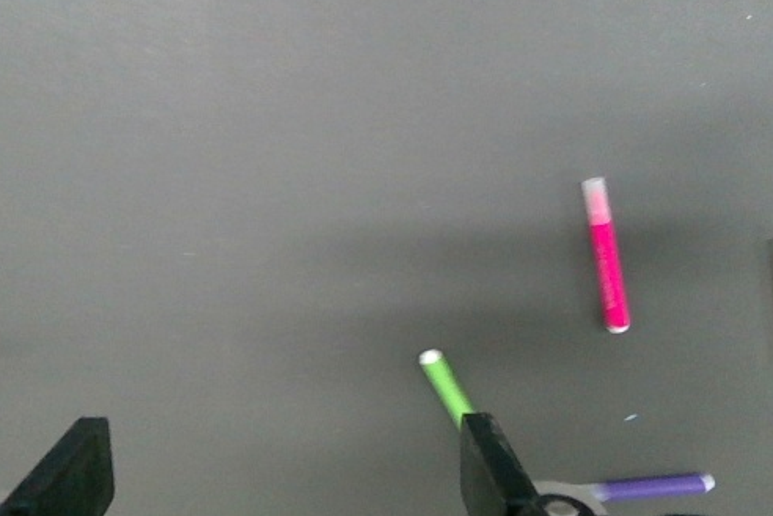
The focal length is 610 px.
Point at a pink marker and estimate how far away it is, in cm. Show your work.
Position in the image: (596, 195)
Edge pixels: (594, 178), (619, 332)
Apparent size = sqrt((619 - 594)**2 + (332 - 178)**2) = 156 px
True size ~ 13.2 cm
Depth = focal length * true size / apparent size = 610 * 13.2 / 156 = 51.6 cm
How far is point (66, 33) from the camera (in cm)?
44.1
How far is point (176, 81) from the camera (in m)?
0.451
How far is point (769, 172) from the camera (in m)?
0.483
